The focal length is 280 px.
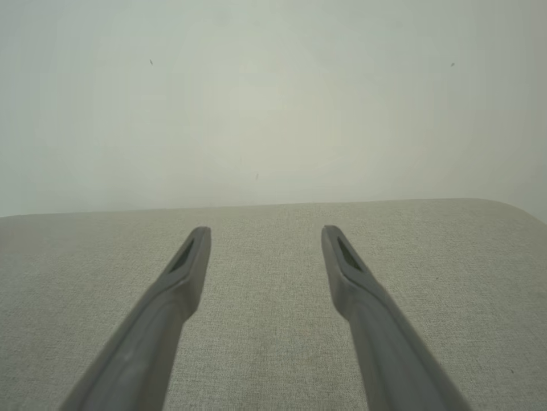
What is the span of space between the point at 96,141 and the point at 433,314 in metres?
0.693

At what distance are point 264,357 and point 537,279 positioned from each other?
29.0 centimetres

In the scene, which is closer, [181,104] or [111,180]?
[181,104]

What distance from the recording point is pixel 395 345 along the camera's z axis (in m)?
0.065

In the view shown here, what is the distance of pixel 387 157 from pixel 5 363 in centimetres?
61.9

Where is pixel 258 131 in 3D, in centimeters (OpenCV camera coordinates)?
(-3.1, -15.0, 57.2)

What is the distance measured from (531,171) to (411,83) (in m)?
0.313

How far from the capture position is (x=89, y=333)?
255 millimetres

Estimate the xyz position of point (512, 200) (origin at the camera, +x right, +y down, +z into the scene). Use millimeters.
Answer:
(505, -11, 578)

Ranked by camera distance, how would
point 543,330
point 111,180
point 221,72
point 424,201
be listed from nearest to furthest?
point 543,330 < point 424,201 < point 221,72 < point 111,180

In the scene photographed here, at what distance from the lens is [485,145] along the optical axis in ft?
1.750

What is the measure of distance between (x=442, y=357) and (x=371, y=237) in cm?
16.4

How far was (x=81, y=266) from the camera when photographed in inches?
13.44

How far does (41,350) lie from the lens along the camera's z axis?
0.799ft

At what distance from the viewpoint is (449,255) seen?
31.9 cm

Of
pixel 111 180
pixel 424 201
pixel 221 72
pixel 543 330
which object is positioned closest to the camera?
pixel 543 330

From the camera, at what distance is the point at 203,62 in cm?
52.3

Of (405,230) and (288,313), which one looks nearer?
(288,313)

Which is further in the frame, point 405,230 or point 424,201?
point 424,201

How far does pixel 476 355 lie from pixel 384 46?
1.560 feet

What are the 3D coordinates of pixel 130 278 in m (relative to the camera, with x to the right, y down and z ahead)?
(-0.161, 0.082, 0.315)

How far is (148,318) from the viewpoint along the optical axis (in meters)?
0.069

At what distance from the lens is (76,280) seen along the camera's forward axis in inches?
12.55
